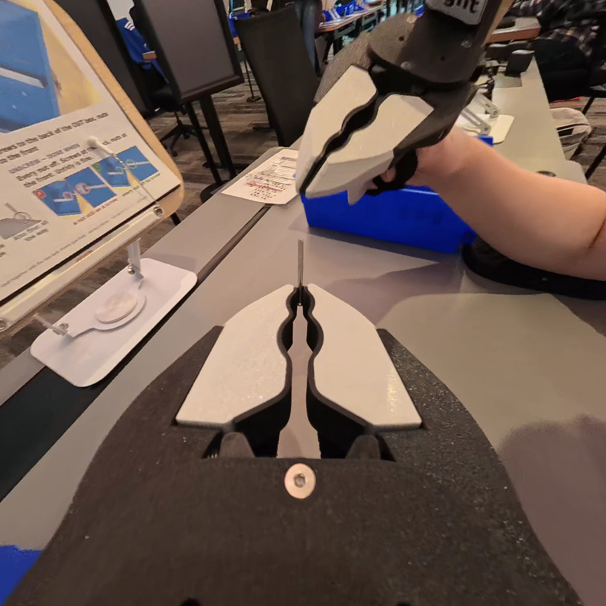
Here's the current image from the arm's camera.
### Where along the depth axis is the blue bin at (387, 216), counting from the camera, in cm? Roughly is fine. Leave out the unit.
41

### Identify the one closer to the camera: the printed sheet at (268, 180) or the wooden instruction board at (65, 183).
wooden instruction board

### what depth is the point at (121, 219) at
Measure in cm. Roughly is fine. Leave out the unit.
30

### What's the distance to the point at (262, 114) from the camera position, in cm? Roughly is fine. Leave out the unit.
360

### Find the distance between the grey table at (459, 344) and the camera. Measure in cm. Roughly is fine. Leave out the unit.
31

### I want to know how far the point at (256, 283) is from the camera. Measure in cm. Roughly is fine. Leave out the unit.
42

